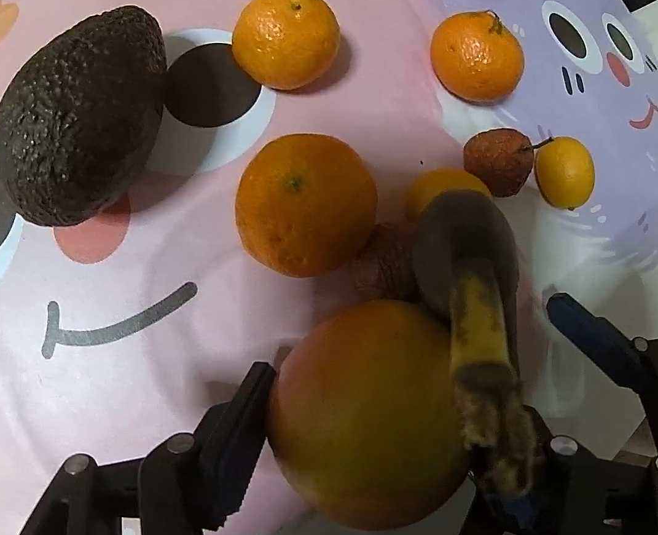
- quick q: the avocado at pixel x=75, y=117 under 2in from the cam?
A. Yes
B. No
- B. No
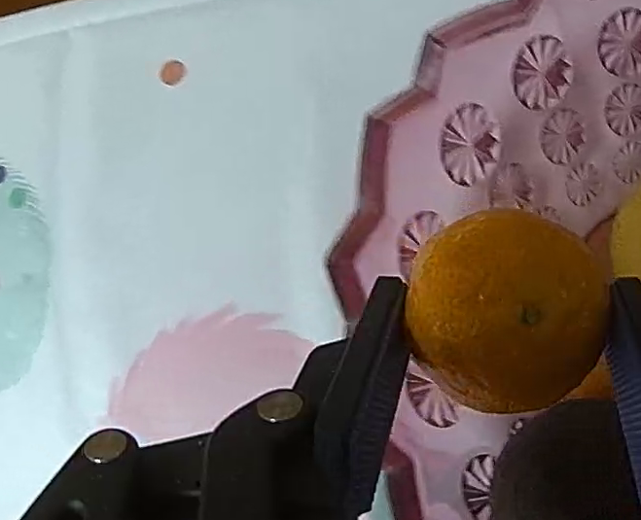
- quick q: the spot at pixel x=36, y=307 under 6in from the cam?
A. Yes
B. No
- B. No
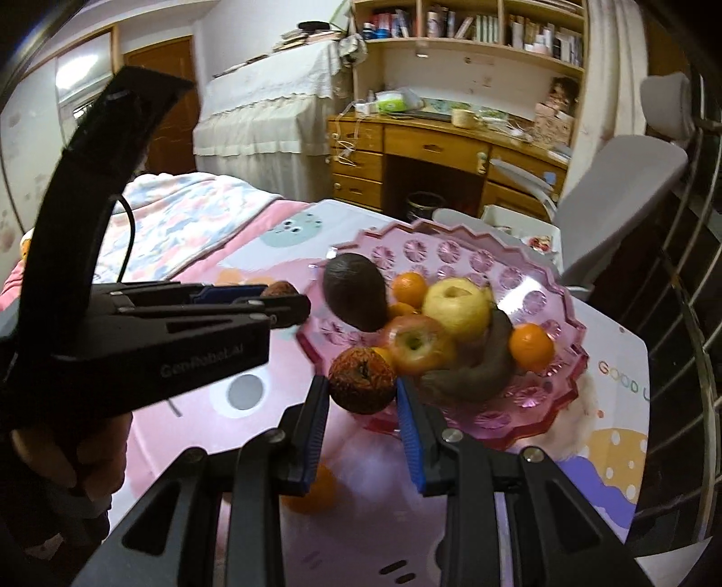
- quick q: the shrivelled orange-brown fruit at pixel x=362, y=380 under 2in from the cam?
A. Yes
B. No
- B. No
